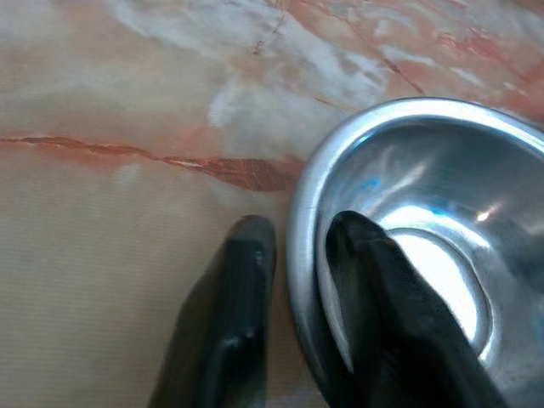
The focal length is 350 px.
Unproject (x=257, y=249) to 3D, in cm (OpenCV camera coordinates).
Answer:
(-0.4, 1.0, 7.8)

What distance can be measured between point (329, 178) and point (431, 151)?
0.049m

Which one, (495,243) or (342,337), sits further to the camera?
(495,243)

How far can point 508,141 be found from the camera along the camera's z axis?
0.124m

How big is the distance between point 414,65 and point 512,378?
16.9cm

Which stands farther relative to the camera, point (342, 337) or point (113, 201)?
point (113, 201)

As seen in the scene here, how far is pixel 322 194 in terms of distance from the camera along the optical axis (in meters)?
0.104

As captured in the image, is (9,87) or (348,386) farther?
(9,87)

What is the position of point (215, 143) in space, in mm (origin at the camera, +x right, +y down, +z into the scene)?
(-24, -24, 140)

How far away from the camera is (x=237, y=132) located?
0.145 m

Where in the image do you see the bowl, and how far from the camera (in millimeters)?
(424, 256), 141 millimeters

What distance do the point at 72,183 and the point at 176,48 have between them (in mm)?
83

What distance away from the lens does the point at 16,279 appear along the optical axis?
0.097m

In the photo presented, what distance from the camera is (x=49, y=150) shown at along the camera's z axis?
121mm

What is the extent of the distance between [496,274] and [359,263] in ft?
0.318

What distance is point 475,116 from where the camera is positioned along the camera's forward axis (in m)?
0.122

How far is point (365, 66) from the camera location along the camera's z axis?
0.635 feet

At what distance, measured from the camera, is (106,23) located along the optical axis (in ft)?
0.523
